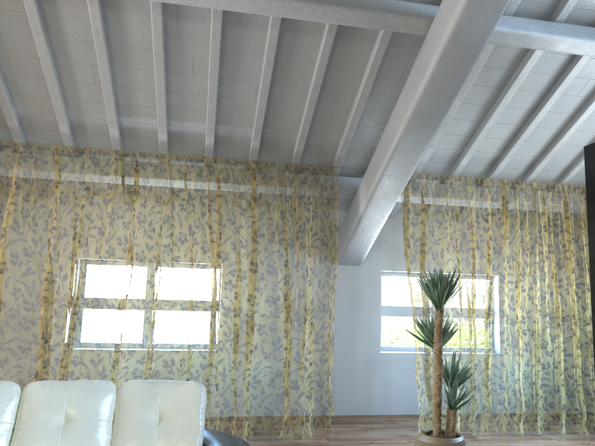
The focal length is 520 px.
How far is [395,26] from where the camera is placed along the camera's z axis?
366 centimetres

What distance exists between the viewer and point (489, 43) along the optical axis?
151 inches

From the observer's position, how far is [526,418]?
10761mm

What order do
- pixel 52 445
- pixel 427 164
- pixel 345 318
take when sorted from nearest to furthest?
1. pixel 52 445
2. pixel 427 164
3. pixel 345 318

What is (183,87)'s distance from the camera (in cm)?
435

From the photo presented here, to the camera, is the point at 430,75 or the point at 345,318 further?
the point at 345,318

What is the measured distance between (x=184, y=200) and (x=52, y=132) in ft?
20.2

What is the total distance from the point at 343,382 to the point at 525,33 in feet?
12.7

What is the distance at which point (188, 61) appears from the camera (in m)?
4.13

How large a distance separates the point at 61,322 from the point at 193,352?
2565mm

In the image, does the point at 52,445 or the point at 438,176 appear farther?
the point at 438,176

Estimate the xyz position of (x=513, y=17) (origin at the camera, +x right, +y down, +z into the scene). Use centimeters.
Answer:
(162, -154, 385)

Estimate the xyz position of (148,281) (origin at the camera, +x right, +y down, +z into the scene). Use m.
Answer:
(-3.00, 1.18, 10.39)

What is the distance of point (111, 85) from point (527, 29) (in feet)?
10.7

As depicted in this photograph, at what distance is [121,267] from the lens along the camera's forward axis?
34.3 feet

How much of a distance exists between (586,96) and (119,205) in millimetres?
8743

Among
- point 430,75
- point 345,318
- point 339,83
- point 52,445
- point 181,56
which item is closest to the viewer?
point 52,445

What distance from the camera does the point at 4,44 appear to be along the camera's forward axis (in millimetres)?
3909

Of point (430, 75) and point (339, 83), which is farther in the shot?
point (339, 83)

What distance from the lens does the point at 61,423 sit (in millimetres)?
2660

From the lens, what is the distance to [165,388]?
2.85 meters

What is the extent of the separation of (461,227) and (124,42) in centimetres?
841

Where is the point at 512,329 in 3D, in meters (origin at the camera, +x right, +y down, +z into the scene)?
(4.73, 2.34, 11.33)
